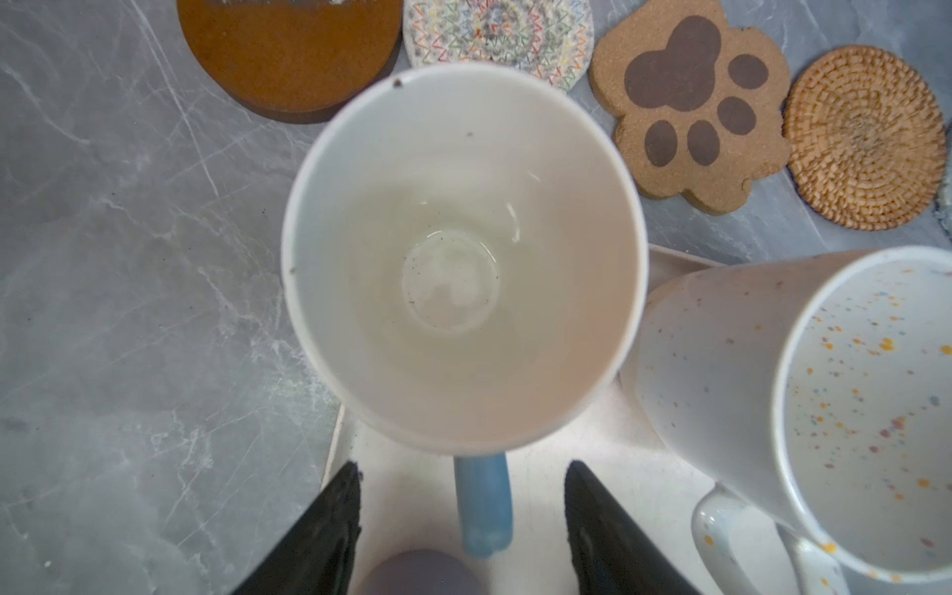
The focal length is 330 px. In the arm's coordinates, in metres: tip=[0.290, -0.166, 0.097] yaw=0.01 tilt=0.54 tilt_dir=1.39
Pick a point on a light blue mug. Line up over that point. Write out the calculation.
Light blue mug: pixel (464, 258)
Where the gripper would land: (443, 405)
Error right in the image ≈ 0.010 m
Error up in the image ≈ 0.071 m
Image right, in the arm's axes = (cos(yaw), sin(yaw)) = (cos(0.01), sin(0.01)) = (1.000, 0.010)
Image up, in the arm's axes = (-sin(yaw), cos(yaw)) = (-0.010, 1.000)
Move = error right × image right + error up × image up = 0.010 × (1.000, 0.010) + 0.071 × (-0.010, 1.000) = (0.009, 0.071) m
Target = tip + move = (0.290, -0.166) + (0.009, 0.071) = (0.299, -0.095) m
Length of the move = √(0.009² + 0.071²) = 0.072 m
Already lined up (within 0.02 m)? 0.072 ≥ 0.02, so no
